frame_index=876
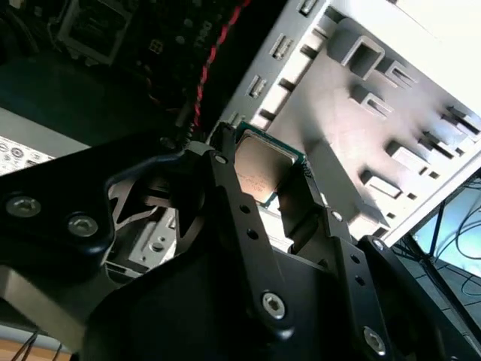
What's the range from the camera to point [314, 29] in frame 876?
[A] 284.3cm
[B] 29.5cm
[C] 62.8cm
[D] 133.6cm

[B] 29.5cm

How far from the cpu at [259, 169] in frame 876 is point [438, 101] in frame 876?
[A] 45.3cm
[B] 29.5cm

[B] 29.5cm

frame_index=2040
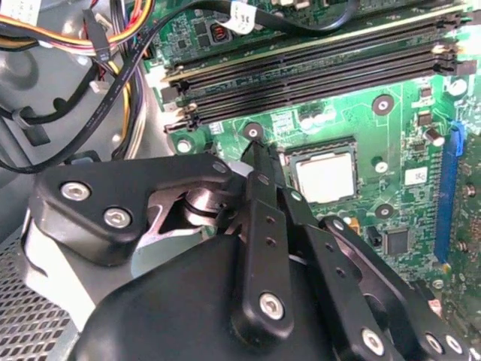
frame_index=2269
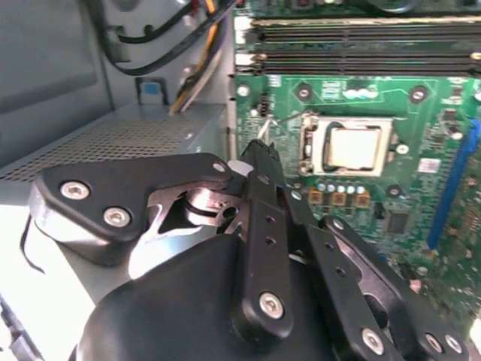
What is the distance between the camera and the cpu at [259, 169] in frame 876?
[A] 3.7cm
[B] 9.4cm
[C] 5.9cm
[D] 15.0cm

[D] 15.0cm

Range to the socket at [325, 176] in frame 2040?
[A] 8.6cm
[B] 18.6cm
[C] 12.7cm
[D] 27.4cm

[B] 18.6cm

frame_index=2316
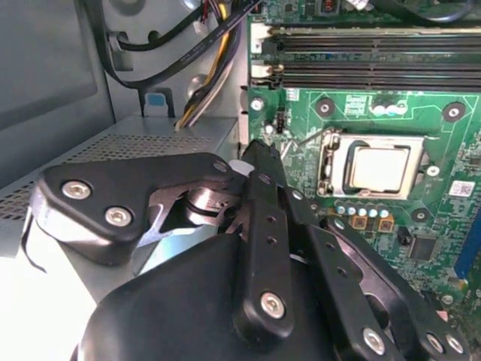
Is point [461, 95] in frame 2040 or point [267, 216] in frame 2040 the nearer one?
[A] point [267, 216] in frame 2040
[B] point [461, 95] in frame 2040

[A] point [267, 216] in frame 2040

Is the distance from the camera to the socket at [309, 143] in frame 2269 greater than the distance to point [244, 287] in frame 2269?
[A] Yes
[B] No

[A] Yes

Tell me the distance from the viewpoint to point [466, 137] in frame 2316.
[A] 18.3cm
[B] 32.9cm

[A] 18.3cm

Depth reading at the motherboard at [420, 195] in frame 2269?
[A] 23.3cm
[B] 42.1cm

[A] 23.3cm

